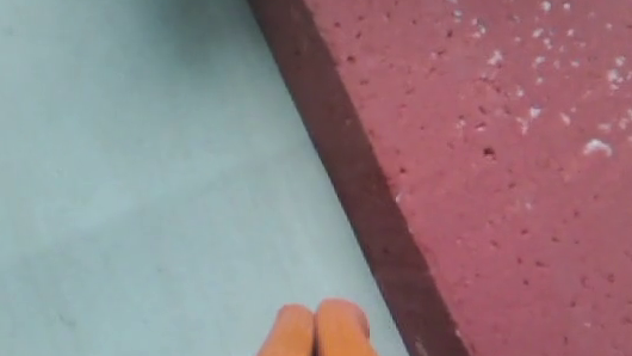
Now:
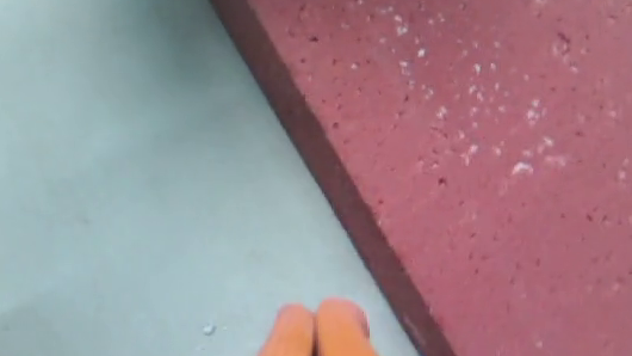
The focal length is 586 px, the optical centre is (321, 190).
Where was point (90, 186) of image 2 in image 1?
[78, 272]
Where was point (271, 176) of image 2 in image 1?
[313, 268]
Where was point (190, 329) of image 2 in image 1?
out of view
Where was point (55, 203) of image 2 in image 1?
[30, 293]
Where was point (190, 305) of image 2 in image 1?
out of view
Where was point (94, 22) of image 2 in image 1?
[103, 59]
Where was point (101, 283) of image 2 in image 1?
out of view
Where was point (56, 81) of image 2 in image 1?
[47, 133]
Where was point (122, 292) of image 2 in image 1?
out of view
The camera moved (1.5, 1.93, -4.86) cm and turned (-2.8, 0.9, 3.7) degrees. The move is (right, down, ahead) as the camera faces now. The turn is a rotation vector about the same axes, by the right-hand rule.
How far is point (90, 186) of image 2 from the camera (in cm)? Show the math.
In image 1: (78, 272)
Lens distortion: small
Without the rotation = (78, 272) rotated by (2.8, -0.9, -3.7) degrees = (74, 259)
Shift in y = 259 − 186 = 73 px
Pixels from centre = 259 − 190 = 69 px
Depth = (focal length × move down − pixels from centre × move ahead) / shift = (586 × 1.93 − 69 × (-4.86)) / 73 = (1130.98 − (-335.34)) / 73 = 1466.32 / 73 = 20.1 cm
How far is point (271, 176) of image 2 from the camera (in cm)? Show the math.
In image 1: (313, 268)
Lens distortion: small
Without the rotation = (313, 268) rotated by (2.8, -0.9, -3.7) degrees = (308, 240)
Shift in y = 240 − 176 = 64 px
Pixels from centre = 240 − 190 = 50 px
Depth = (focal length × move down − pixels from centre × move ahead) / shift = (586 × 1.93 − 50 × (-4.86)) / 64 = (1130.98 − (-243)) / 64 = 1373.98 / 64 = 21.5 cm
